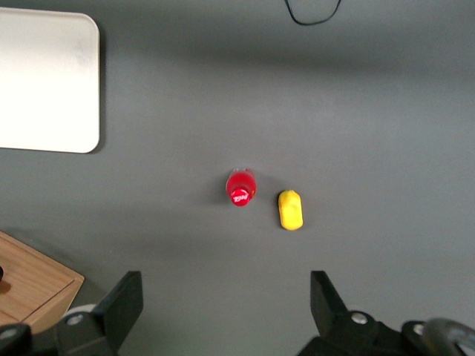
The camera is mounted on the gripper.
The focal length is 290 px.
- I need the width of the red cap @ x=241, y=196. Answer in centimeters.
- ~2.7 cm
